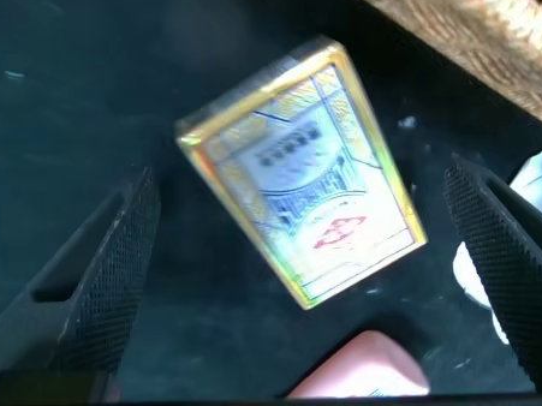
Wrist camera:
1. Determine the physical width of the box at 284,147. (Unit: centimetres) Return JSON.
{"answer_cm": 6.0}
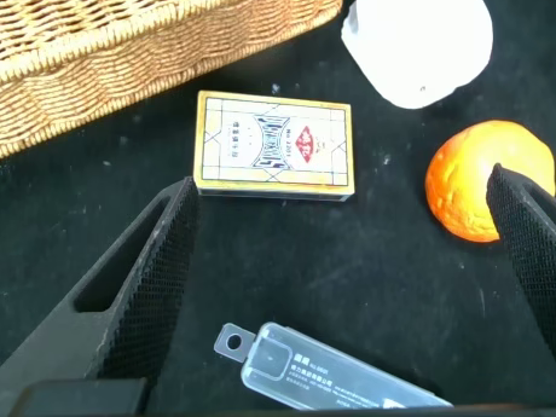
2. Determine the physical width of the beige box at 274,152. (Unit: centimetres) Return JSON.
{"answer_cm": 6.2}
